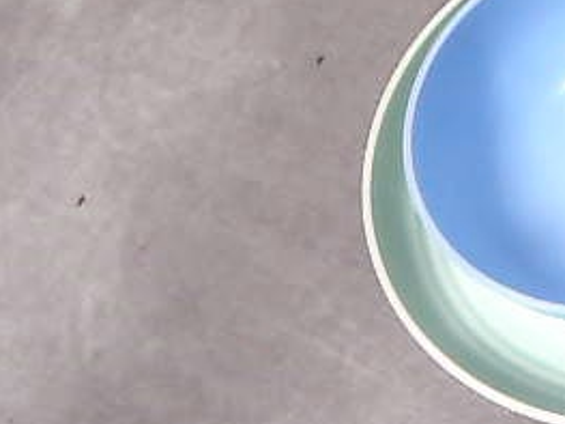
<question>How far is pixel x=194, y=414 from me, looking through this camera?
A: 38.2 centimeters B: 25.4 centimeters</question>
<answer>A: 38.2 centimeters</answer>
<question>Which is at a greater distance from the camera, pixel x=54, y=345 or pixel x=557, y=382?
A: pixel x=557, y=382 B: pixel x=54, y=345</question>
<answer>B: pixel x=54, y=345</answer>
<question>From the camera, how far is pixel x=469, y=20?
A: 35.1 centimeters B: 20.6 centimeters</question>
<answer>A: 35.1 centimeters</answer>
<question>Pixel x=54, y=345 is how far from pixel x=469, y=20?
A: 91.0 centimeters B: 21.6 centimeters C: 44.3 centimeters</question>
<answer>B: 21.6 centimeters</answer>
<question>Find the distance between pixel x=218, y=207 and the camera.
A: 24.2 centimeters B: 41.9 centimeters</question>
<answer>B: 41.9 centimeters</answer>
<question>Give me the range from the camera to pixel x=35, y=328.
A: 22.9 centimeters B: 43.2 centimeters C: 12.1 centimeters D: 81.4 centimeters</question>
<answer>B: 43.2 centimeters</answer>
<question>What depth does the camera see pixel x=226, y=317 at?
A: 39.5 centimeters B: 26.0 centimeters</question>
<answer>A: 39.5 centimeters</answer>
